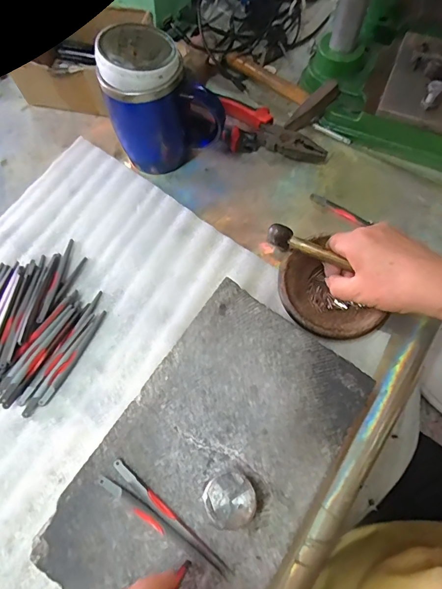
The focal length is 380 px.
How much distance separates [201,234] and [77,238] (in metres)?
0.14

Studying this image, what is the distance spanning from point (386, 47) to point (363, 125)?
0.456ft

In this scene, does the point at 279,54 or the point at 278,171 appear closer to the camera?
the point at 278,171

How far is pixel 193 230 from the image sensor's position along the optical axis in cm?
42.1

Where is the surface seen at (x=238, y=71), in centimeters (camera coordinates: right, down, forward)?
(2.5, -31.6, 53.5)

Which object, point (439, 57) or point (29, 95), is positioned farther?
point (29, 95)

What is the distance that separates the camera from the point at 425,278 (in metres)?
0.29

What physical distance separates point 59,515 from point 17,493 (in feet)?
0.27

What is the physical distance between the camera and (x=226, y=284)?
33.5 centimetres

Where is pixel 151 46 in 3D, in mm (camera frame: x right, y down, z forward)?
(-66, -236, 360)

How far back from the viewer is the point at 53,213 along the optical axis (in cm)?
43.6

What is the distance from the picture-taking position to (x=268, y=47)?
0.54 meters

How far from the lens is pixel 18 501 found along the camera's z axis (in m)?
0.32

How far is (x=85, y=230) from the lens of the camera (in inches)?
16.74

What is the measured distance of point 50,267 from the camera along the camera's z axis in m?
0.40

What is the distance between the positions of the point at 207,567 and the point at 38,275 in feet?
1.00

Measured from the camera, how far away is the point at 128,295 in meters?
0.39

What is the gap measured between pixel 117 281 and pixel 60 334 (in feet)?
0.25

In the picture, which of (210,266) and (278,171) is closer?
(210,266)

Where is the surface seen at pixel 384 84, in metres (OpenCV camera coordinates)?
(0.201, -0.258, 0.464)

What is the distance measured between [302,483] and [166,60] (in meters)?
0.39

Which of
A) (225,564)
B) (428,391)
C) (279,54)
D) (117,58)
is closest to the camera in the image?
(225,564)

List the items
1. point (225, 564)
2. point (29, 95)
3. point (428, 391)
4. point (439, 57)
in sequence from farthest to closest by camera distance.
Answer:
point (428, 391) > point (29, 95) > point (439, 57) > point (225, 564)
